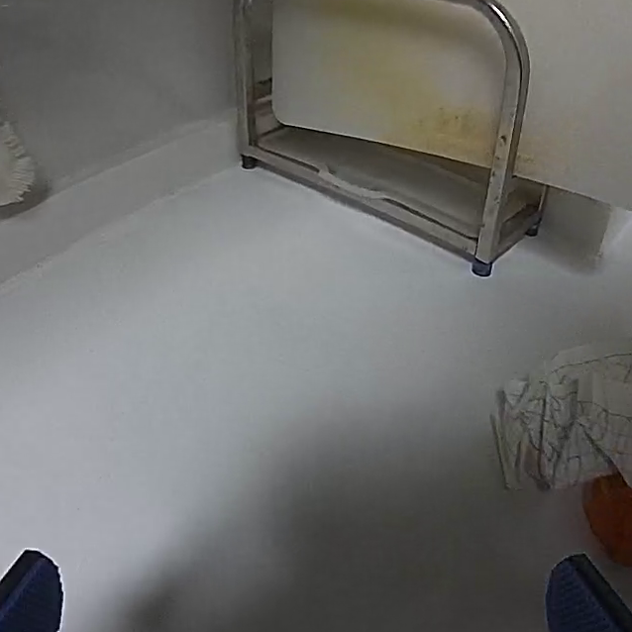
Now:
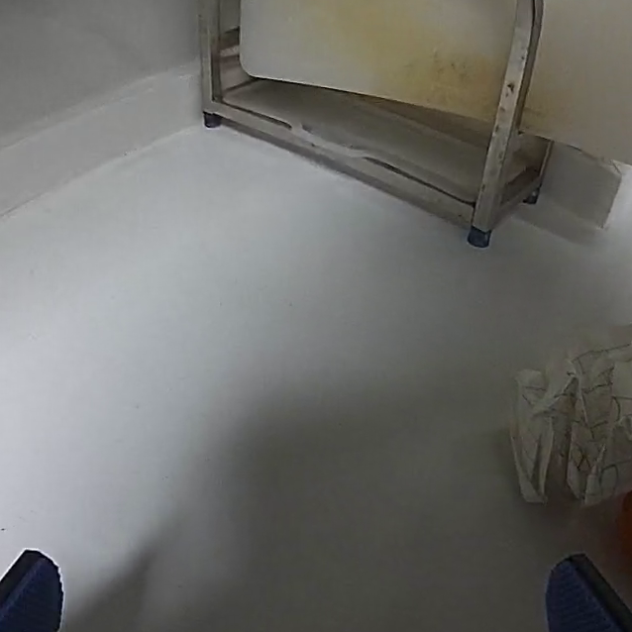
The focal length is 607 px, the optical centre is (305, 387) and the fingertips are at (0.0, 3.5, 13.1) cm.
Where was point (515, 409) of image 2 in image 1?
[501, 413]
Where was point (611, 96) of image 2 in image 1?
[590, 143]
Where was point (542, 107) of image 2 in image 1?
[531, 154]
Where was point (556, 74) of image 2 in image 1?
[543, 125]
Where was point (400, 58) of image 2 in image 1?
[410, 111]
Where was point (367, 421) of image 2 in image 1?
[377, 426]
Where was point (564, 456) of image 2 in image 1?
[538, 450]
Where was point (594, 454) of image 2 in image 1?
[562, 447]
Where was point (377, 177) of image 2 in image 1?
[393, 215]
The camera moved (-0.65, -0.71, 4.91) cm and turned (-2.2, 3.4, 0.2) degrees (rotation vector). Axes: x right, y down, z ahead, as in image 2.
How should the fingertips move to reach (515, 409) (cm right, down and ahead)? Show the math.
Match in image 1: (501, 413)
Lens distortion: small
With the camera's turn undone = (501, 413) rotated by (2.2, -3.4, -0.2) degrees = (462, 389)
Parallax in x = 462 - 515 = -53 px
Pixels from centre = 462 - 305 = 157 px
Depth = (focal length · move right - pixels from centre · move ahead) / parallax = (607 · (-0.65) - 157 · 4.91) / (-53) = (-394.55 - 770.87) / (-53) = -1165.42 / (-53) = 22.0 cm
Right of the camera ≈ 8.0 cm
Down from the camera ≈ 0.8 cm
Offset = (right, down, depth) - fingertips = (8.0, 0.8, 22.0) - (0.0, 3.5, 13.1) = (8.0, -2.7, 8.9) cm
Would closing now pinch that exact spot? no
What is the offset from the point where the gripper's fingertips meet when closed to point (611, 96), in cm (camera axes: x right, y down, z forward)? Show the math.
Match in image 1: (590, 143)
Lens distortion: too large to triangulate
Depth ≈ 22.6 cm
Right of the camera ≈ 13.8 cm
Down from the camera ≈ -13.2 cm
Offset = (right, down, depth) - fingertips = (13.8, -13.2, 22.6) - (0.0, 3.5, 13.1) = (13.8, -16.7, 9.5) cm
Would closing now pinch that exact spot? no
